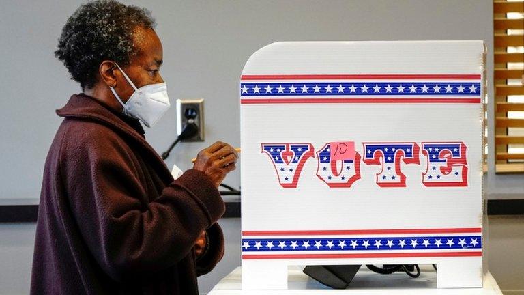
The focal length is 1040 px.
Do you know how wide the cardboard voting booth @ (362, 158) is?
=> approximately 0.48 m
What's the as-the-crow-flies distance from the black cable @ (395, 270) to the white face mask @ (145, 102)?
=> approximately 0.65 m
